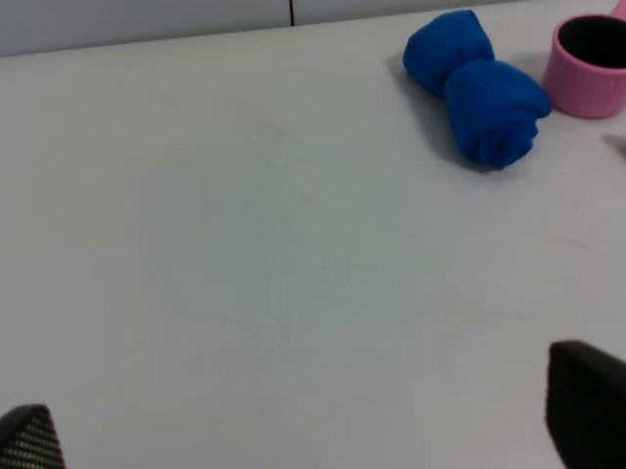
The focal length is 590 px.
Locate the cloth and estimate the distance from the camera (inches). column 478, row 88, 19 in
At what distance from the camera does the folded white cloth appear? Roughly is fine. Can't see any folded white cloth.
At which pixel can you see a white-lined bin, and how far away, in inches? No white-lined bin visible.
